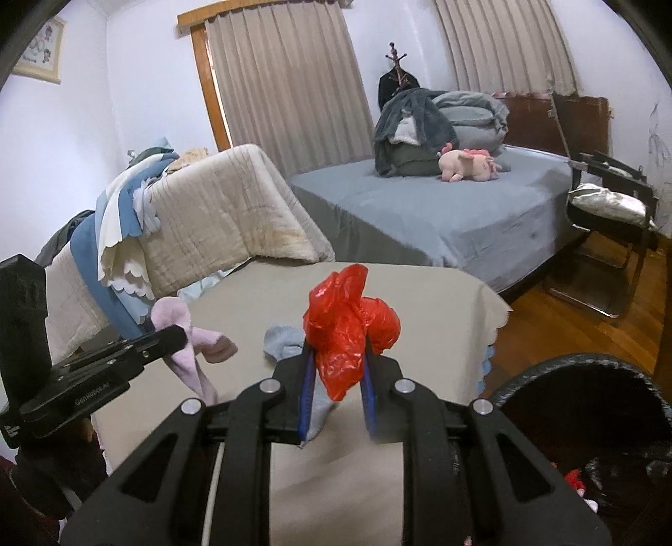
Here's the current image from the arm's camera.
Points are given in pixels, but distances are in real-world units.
Report the point-to-point distance between the spot at pixel (x=321, y=466) and the spot at pixel (x=291, y=97).
About 2.691 m
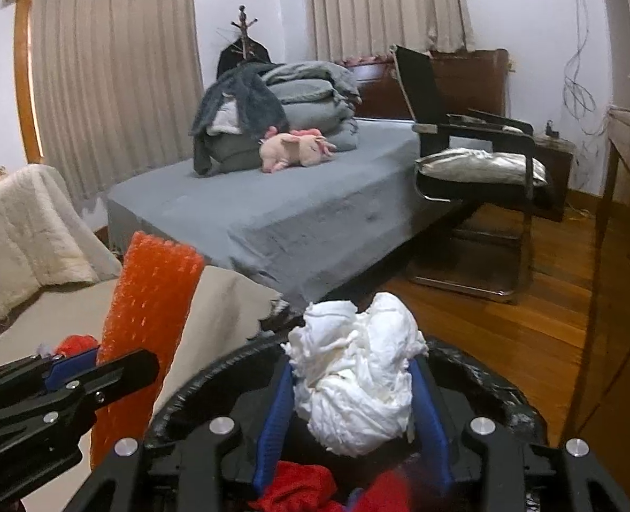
Report the point-to-point distance between the spot at pixel (x=205, y=189) and the spot at pixel (x=229, y=192).
About 0.197 m
